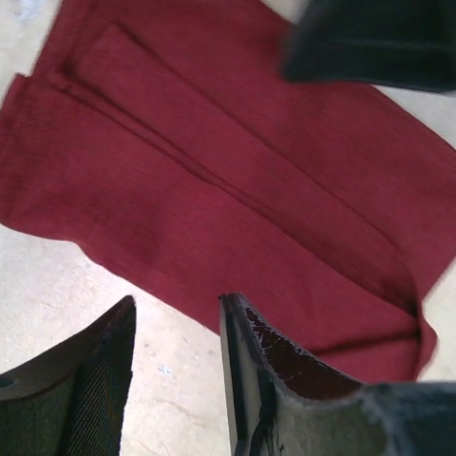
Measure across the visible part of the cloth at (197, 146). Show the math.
Physical size ≈ 24.8 cm
Edge pixels: (36, 65), (443, 270)
Apparent size = √((443 − 36)² + (270 − 65)²) = 456 px
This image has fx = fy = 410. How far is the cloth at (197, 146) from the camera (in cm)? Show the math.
Depth = focal length × physical size / apparent size = 410 × 24.8 / 456 = 22.3 cm
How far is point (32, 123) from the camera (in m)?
0.19
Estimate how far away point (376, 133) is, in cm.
21.2
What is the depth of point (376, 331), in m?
0.24
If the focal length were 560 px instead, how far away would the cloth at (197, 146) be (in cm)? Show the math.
Depth = focal length × physical size / apparent size = 560 × 24.8 / 456 = 30.5 cm
